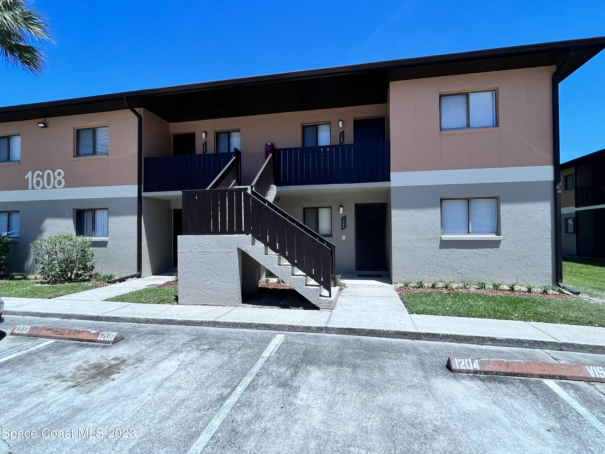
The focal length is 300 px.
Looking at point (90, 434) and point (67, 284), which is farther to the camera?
point (67, 284)

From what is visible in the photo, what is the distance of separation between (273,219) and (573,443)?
5788 mm

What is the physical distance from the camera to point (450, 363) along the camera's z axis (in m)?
4.00

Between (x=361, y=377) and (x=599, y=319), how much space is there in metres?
5.29

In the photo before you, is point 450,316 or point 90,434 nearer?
point 90,434

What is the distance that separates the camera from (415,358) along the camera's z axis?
4.36 m

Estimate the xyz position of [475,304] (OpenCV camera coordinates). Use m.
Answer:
(3.90, 1.74, 6.86)

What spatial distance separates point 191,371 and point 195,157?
8853mm

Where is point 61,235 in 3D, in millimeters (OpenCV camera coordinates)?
(-8484, 309, 10703)

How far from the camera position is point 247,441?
2648 millimetres

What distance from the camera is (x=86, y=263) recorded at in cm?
1088

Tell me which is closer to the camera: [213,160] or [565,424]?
[565,424]

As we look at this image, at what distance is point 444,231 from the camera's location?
9.40 metres

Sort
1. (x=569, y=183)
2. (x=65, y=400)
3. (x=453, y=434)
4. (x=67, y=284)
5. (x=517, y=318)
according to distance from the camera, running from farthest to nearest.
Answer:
(x=569, y=183)
(x=67, y=284)
(x=517, y=318)
(x=65, y=400)
(x=453, y=434)

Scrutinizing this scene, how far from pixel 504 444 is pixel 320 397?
1705mm

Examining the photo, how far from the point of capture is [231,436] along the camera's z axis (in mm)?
2701

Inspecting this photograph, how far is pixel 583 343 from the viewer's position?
4574 mm

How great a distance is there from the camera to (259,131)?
12016 mm

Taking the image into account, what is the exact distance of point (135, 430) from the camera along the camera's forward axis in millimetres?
2795

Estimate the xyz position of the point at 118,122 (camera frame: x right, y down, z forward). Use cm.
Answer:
(-705, -400, 1162)

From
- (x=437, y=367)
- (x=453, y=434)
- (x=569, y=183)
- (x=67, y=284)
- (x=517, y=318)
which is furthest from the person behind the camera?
(x=569, y=183)

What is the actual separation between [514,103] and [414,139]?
114 inches

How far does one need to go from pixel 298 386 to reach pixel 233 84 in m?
8.94
